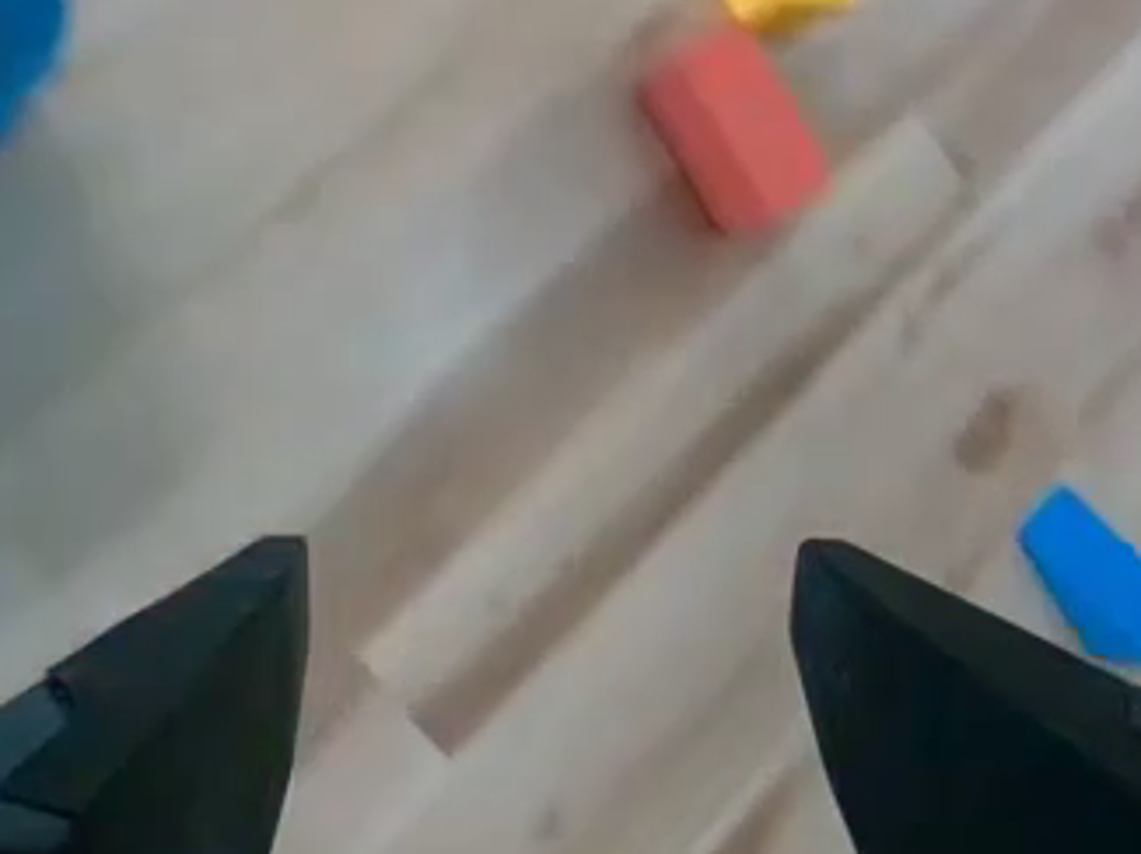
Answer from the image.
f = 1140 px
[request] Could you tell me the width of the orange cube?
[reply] 4.2 cm
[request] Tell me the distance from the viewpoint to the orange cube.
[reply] 35.0 cm
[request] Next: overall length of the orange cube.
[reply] 6.3 cm
